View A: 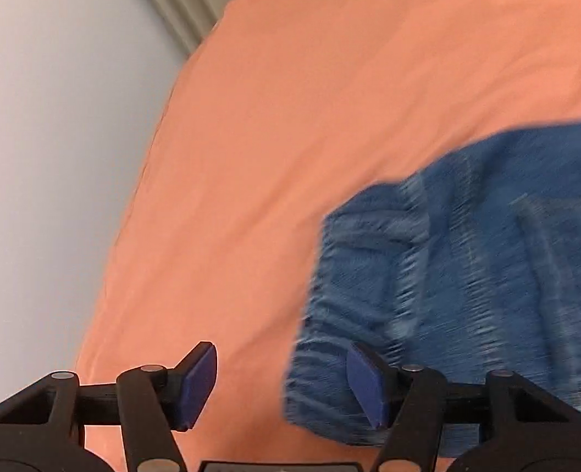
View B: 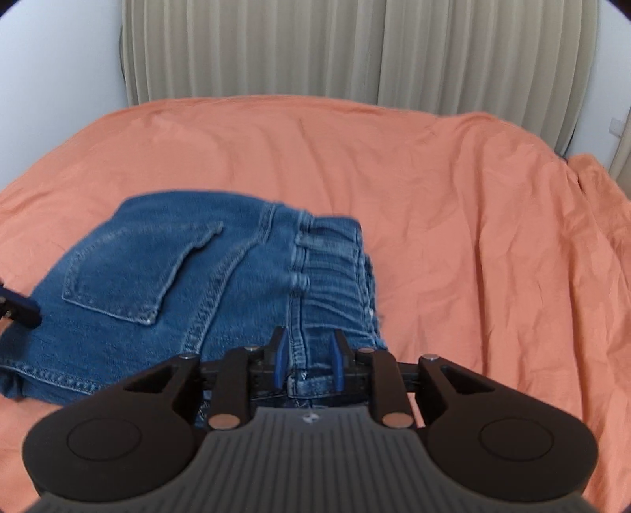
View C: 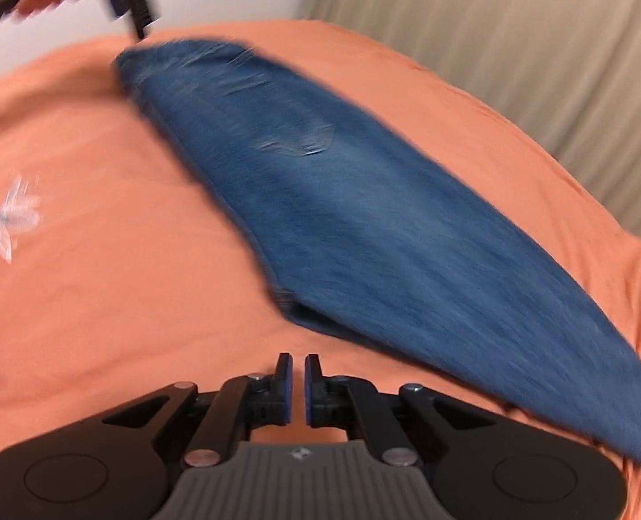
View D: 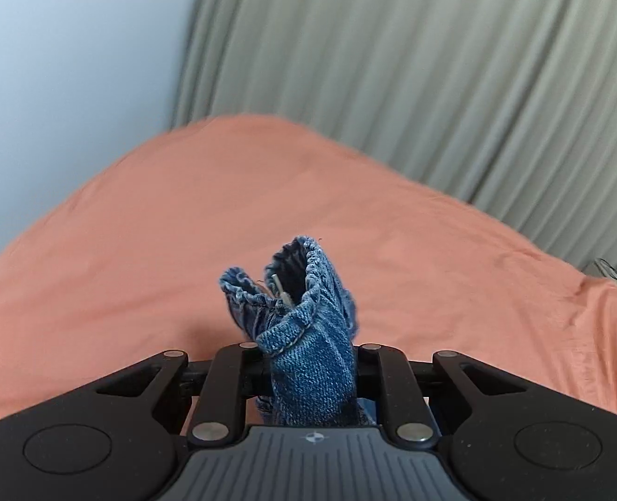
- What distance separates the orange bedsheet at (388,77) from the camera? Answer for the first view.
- approx. 353 mm
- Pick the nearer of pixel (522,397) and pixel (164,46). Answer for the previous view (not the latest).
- pixel (522,397)
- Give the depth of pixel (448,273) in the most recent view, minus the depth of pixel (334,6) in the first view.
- 81 mm
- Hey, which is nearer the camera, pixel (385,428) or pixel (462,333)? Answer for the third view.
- pixel (385,428)
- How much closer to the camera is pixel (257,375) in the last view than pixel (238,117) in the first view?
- 301 mm
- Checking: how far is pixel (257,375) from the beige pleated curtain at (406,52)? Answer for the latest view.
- approx. 1220 mm
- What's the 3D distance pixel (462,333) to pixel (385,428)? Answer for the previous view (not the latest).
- approx. 158 mm
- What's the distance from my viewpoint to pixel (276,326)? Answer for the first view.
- approx. 248 mm
